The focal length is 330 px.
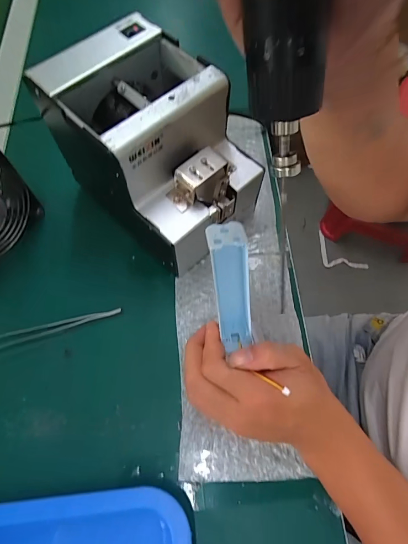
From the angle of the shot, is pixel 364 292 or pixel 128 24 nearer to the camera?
pixel 128 24

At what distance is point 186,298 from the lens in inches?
13.52

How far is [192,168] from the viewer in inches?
11.55

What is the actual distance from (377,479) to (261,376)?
0.140 metres

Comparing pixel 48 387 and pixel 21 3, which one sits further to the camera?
pixel 21 3

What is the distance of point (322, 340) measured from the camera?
48.1cm

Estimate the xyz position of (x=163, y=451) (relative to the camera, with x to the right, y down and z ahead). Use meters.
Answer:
(-0.036, 0.160, 0.293)

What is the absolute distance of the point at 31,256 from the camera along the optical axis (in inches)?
15.67

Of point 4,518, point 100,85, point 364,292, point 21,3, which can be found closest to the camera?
point 4,518

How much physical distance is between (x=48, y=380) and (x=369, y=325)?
0.413m

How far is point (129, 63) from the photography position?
12.19 inches

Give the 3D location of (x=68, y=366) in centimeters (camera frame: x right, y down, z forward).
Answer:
(-13.2, 9.3, 32.5)

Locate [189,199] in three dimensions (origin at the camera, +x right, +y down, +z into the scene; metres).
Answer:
(-0.014, -0.067, 0.306)

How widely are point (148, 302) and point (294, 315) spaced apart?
15.4cm

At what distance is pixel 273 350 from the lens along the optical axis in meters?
0.244

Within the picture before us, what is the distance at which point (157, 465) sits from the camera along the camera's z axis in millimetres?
289

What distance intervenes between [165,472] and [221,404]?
9.6 centimetres

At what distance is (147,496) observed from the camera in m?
0.256

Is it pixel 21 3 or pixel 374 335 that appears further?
pixel 21 3

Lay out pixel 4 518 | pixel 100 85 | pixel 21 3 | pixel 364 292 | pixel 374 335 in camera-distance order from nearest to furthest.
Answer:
pixel 4 518, pixel 100 85, pixel 374 335, pixel 21 3, pixel 364 292

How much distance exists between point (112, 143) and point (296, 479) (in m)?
0.315

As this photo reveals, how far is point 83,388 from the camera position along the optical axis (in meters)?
0.318

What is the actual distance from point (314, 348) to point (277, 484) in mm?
224
